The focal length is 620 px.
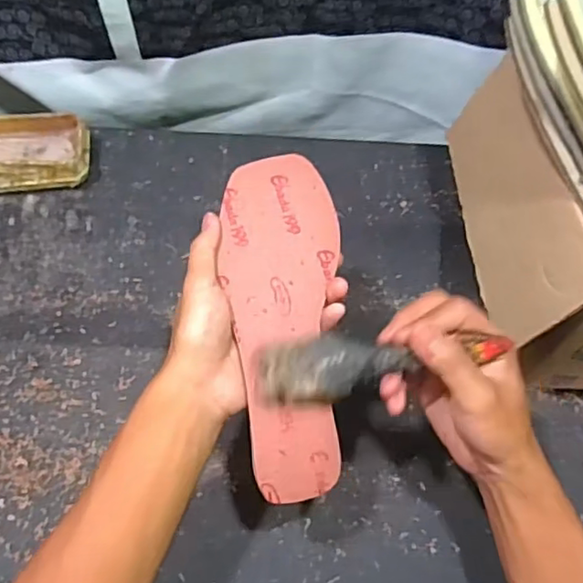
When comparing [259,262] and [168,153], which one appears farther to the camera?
[168,153]

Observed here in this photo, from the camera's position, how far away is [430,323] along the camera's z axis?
0.365 m

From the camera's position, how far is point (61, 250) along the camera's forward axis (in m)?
0.605

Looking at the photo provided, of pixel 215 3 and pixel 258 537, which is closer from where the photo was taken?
pixel 258 537

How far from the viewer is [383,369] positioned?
1.240 ft

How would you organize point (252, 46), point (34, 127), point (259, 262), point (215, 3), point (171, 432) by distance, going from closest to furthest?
point (171, 432) → point (259, 262) → point (34, 127) → point (215, 3) → point (252, 46)

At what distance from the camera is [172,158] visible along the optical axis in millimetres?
631

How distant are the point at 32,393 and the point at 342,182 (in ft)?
1.145

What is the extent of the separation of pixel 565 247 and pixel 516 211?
6.7 cm

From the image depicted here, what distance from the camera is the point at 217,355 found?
1.257 feet

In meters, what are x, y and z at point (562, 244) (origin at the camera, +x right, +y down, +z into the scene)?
(0.185, -0.032, 0.421)

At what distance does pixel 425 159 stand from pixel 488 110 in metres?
0.125

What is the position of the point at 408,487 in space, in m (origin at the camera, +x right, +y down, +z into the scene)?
(0.095, 0.158, 0.499)

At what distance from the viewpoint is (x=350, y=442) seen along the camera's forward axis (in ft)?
1.679

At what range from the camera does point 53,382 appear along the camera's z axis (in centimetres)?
52.5

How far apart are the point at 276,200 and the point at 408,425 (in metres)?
0.223

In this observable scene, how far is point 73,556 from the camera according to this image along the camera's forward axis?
0.348 metres

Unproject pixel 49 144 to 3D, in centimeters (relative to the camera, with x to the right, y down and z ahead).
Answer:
(-24.4, -14.8, 62.3)

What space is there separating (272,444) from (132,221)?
304mm

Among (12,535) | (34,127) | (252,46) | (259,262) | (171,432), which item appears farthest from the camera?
(252,46)

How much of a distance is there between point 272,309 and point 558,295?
19.4 centimetres

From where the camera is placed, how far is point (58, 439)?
50.7 cm

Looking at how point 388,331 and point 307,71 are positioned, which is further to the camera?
point 307,71
